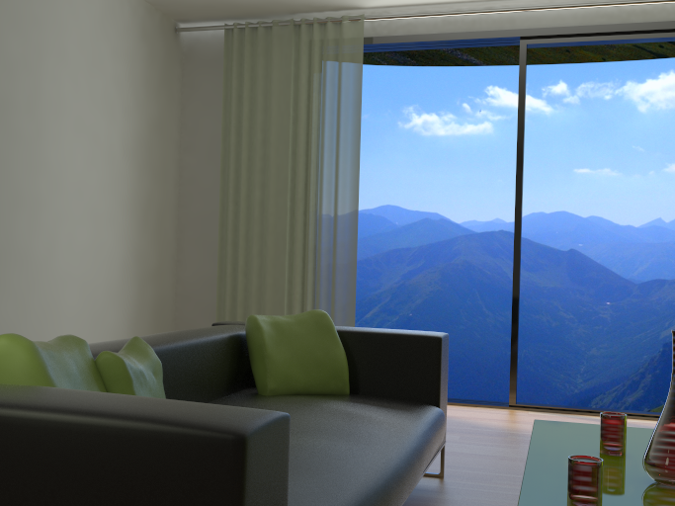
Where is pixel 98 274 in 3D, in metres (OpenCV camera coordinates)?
(-1.47, 0.13, 5.29)

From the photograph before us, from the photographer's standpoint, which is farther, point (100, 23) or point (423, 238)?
point (423, 238)

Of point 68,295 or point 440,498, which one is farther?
point 68,295

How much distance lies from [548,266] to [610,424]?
30.6ft

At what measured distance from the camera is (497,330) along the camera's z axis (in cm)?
1189

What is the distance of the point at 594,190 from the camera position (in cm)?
1168

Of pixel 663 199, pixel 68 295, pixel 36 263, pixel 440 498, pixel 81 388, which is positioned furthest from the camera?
pixel 663 199

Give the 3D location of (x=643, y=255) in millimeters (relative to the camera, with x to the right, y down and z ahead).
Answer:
(3896, 35, 11465)

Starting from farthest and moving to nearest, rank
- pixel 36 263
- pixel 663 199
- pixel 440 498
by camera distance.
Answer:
pixel 663 199 > pixel 36 263 > pixel 440 498

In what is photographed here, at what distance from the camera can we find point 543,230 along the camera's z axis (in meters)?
11.8

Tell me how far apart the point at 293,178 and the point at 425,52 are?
6.55 m

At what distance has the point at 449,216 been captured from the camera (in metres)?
12.0

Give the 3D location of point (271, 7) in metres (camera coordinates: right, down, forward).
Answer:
(-0.45, -1.66, 5.94)

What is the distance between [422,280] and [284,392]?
8716 mm

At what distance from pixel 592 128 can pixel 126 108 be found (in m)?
7.72

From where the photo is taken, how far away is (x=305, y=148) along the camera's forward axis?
19.9 ft

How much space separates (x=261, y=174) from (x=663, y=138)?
7106mm

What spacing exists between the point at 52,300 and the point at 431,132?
801 centimetres

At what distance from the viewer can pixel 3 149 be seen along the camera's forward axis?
434 centimetres

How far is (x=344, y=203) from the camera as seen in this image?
596 centimetres

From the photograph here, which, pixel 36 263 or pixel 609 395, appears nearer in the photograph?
pixel 36 263

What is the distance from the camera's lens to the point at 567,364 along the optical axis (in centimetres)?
1170

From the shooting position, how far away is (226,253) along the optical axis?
6.15 m
